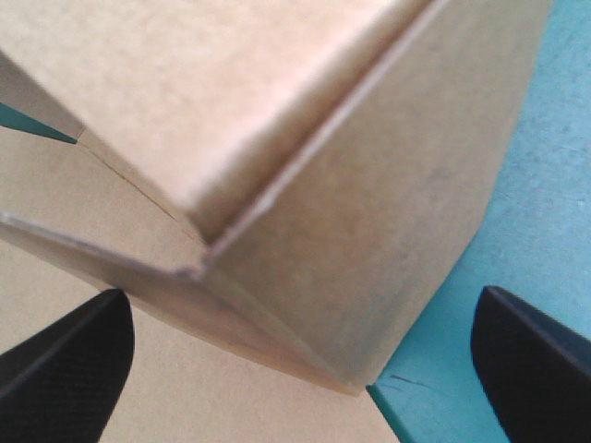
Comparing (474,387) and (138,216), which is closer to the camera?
(474,387)

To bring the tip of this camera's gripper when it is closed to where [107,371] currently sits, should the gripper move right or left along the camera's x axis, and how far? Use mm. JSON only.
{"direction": "left", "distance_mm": 45}

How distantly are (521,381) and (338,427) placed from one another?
0.162 meters

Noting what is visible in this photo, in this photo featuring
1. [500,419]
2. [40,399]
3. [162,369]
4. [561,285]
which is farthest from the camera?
[162,369]

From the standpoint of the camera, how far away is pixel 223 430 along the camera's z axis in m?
0.260

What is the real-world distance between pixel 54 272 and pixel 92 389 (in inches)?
10.51

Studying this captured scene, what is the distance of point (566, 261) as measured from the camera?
0.215 meters

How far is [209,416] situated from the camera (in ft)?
0.870

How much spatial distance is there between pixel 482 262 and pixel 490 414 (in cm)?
7.1

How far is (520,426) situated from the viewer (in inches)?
3.93

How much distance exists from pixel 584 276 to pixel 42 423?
22.0cm

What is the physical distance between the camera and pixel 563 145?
0.225m

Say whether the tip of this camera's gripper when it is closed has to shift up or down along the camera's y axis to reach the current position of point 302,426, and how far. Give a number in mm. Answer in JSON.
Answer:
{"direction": "down", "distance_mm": 89}

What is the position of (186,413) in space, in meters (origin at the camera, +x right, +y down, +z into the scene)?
(-0.063, 0.126, 0.271)

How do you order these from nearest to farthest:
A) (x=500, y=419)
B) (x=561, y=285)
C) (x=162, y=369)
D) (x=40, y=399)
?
(x=40, y=399) < (x=500, y=419) < (x=561, y=285) < (x=162, y=369)

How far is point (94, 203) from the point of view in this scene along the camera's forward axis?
0.340 metres

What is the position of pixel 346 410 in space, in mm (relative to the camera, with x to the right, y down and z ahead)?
(27, 109, 239)

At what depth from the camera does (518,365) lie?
0.327 feet

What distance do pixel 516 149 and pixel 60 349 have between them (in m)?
0.220

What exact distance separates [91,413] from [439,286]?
0.169m

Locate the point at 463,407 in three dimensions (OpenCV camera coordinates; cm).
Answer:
(8.0, 9.9, 21.9)

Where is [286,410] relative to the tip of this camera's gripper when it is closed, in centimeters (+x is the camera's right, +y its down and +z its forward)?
(-0.5, 8.2, 12.7)

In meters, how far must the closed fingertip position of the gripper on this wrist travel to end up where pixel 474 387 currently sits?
0.141

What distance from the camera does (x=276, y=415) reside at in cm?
25.1

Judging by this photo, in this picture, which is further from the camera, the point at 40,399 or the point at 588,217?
the point at 588,217

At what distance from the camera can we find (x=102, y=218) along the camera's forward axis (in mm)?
334

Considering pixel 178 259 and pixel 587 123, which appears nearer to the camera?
pixel 587 123
